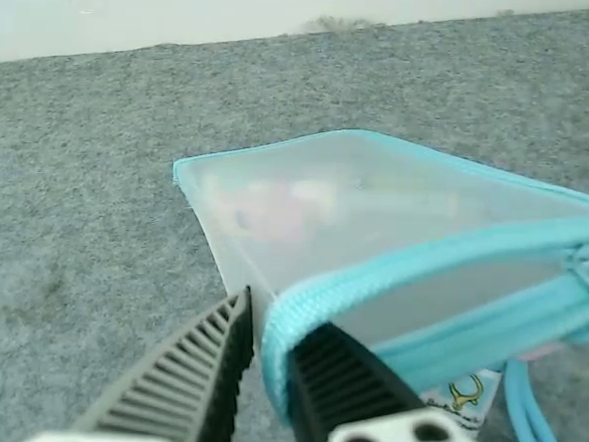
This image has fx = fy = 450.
Prompt: Give me the direct distance from the point at (16, 134) to the point at (205, 19). I need it in centimeters.
Response: 15.7 cm

Prompt: Looking at this photo, is the point at (222, 402) or the point at (41, 224) farther from where the picture was taken?
Response: The point at (41, 224)

Prompt: 10 cm — is the point at (104, 112) closer than that to the camera?
Response: No

Prompt: Distance between the point at (222, 402) and the point at (190, 120) please
I need it in centimeters.
Response: 23.2 cm

Prompt: Please tell me whether the point at (205, 19) or the point at (208, 147) is farther from the camera.
Response: The point at (205, 19)

Prompt: Report the depth value at the point at (190, 120). I need it in centimeters.
Response: 29.5 cm

Prompt: depth of the point at (16, 134)
I need it in centimeters.
Response: 29.9 cm

